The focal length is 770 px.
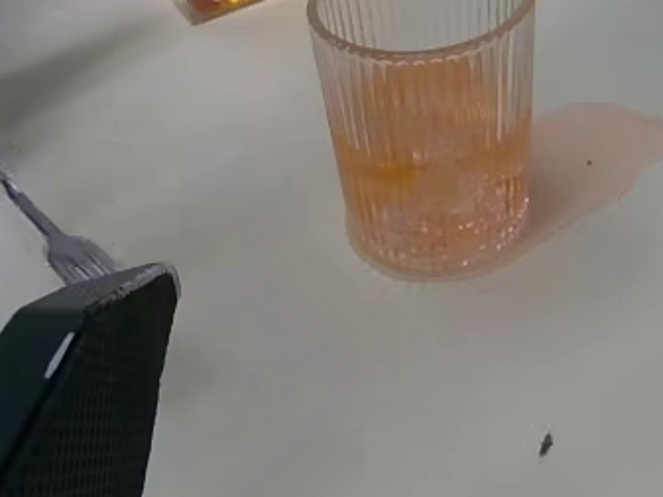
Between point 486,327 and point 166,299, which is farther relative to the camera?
point 486,327

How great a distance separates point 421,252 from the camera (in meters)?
0.27

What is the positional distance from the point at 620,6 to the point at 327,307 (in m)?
0.22

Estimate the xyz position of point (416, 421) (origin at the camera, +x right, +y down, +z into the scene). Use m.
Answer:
(0.026, 0.052, 0.235)

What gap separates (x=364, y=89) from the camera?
0.22 m

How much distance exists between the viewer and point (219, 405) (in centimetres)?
24.9

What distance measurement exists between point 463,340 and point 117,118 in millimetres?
201

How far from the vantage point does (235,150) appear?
335 millimetres

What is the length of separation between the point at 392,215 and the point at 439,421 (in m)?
0.07

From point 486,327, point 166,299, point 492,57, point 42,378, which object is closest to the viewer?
point 42,378

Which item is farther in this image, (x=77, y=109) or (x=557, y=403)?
(x=77, y=109)

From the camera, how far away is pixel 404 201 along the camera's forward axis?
0.25 m

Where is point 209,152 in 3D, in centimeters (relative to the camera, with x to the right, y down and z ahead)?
(-5.2, -4.2, 33.6)

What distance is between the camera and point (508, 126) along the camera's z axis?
23.5 cm

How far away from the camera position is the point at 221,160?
1.088 ft

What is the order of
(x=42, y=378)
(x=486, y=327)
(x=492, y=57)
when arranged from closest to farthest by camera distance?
(x=42, y=378) → (x=492, y=57) → (x=486, y=327)

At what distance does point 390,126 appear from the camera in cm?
22.7

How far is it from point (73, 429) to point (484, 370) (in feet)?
0.62

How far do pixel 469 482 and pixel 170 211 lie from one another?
0.530 feet

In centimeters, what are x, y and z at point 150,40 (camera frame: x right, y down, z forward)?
(-9.5, -10.9, 40.6)

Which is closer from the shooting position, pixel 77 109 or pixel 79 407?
pixel 79 407

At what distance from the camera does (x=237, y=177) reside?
1.056 feet

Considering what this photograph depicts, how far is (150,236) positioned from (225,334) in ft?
0.20
